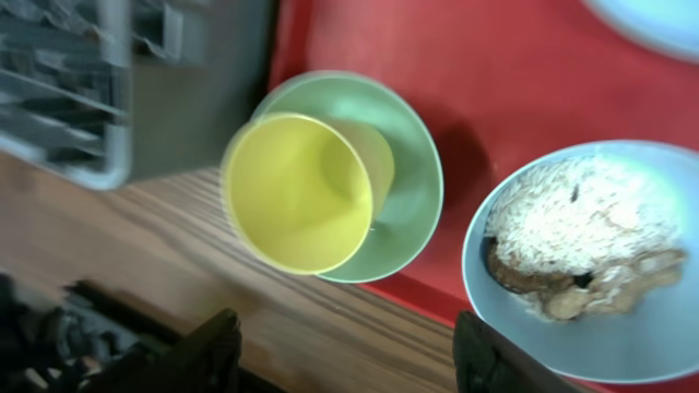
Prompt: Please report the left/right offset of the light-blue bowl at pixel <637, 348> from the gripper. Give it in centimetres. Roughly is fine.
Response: 15 centimetres right

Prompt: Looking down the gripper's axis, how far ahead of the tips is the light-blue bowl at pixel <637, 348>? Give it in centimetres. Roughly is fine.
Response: approx. 6 centimetres

